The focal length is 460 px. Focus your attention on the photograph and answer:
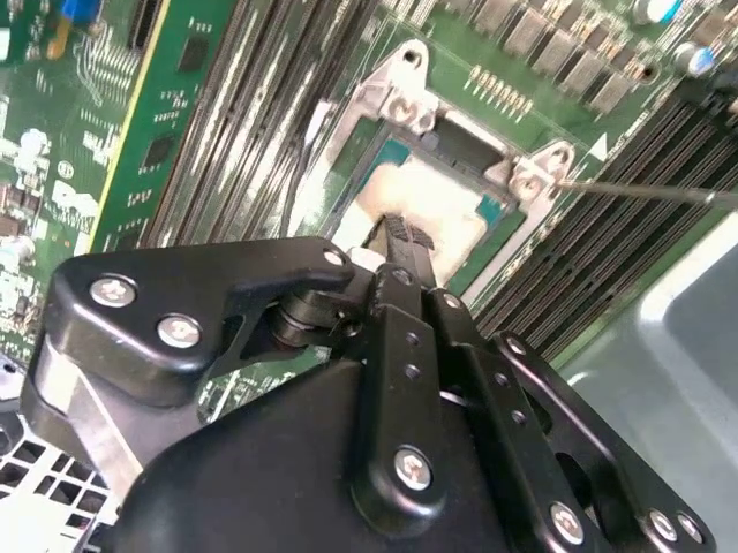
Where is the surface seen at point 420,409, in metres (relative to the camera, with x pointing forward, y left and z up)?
(0.073, -0.009, -0.022)

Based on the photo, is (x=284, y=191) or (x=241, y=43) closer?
(x=241, y=43)

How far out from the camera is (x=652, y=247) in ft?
0.52

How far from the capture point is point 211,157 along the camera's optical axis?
0.15 m

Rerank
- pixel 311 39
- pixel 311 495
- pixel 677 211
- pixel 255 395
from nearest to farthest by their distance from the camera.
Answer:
pixel 311 495 → pixel 311 39 → pixel 677 211 → pixel 255 395

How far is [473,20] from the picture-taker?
0.12m

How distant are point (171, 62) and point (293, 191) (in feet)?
0.18

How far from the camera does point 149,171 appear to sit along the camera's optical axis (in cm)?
13.3

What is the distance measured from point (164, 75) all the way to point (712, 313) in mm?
178

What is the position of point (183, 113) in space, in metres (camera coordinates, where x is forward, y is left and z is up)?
(0.131, 0.053, 0.046)

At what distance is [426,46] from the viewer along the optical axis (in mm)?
130

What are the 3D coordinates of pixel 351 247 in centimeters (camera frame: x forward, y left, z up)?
(15.7, 0.5, 0.9)

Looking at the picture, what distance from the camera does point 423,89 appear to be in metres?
0.13

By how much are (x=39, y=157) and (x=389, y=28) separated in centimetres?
12.2

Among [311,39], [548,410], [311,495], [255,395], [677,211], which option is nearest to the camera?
[311,495]

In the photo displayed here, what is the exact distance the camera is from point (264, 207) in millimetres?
156

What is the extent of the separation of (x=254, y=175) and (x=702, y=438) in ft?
0.52

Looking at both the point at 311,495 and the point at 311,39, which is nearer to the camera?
the point at 311,495

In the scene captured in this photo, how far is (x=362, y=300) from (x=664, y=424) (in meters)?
0.11

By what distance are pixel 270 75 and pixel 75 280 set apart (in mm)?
91

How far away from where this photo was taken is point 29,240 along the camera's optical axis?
168 mm

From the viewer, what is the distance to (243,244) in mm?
99

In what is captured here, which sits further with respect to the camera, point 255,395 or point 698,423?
point 255,395
